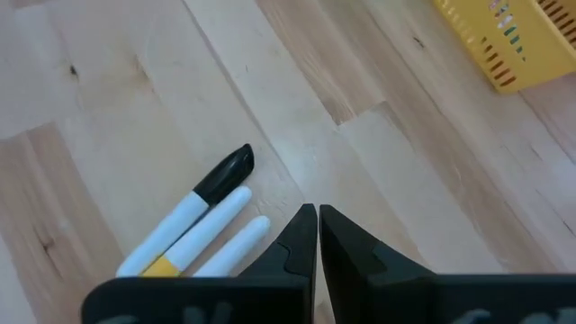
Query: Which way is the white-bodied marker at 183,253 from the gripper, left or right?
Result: left
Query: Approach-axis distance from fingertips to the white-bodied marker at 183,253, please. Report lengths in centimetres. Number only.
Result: 1.7
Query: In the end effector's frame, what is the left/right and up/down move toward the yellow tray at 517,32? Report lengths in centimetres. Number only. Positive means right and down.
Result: [14.0, -6.9]
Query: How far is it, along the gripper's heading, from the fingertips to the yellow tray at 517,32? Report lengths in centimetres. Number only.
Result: 11.3
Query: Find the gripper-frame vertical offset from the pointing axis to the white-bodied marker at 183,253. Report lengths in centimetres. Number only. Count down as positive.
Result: 3.2
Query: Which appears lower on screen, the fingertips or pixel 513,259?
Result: pixel 513,259
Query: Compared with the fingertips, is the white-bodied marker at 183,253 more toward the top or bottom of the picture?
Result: bottom
